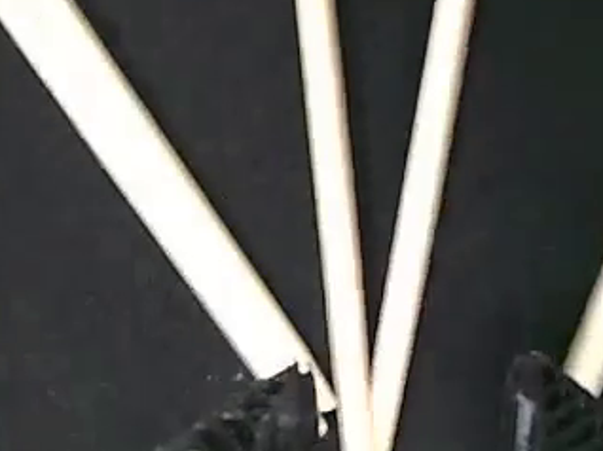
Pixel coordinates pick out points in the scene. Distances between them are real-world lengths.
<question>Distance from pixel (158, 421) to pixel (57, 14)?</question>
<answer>8.4 cm</answer>
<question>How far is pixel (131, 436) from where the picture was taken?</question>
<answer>18.2 cm</answer>
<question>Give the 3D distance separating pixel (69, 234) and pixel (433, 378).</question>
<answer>8.0 cm</answer>
